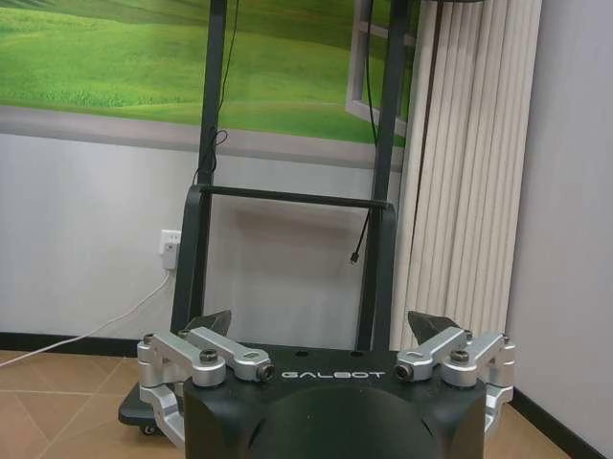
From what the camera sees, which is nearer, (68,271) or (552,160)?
(552,160)

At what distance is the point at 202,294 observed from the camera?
1113 mm

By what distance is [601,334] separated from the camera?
908 mm

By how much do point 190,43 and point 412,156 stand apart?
2.486 feet

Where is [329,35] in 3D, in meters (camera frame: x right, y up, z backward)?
(0.093, 0.623, -1.170)

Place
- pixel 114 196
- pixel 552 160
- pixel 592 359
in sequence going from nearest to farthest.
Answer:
pixel 592 359
pixel 552 160
pixel 114 196

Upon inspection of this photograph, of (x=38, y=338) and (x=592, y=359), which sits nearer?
(x=592, y=359)

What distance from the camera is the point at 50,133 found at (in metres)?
1.135

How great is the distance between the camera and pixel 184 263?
37.31 inches

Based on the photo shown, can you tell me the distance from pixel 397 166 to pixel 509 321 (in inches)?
24.59

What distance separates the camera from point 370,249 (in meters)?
1.131

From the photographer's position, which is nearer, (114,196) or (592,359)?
(592,359)

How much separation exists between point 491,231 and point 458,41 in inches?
22.46

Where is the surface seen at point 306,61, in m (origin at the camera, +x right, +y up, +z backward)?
(0.023, 0.542, -1.173)

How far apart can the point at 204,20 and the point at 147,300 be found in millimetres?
900

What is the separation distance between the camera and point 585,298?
0.950 metres

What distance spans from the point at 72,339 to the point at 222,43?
3.346 ft

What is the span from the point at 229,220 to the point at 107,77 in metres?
0.565

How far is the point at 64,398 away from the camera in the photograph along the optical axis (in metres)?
0.975

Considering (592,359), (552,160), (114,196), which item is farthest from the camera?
(114,196)

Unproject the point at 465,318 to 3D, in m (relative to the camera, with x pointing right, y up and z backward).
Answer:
(0.515, -0.267, -1.161)

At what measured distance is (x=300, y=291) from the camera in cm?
125.6

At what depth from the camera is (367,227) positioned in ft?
3.955
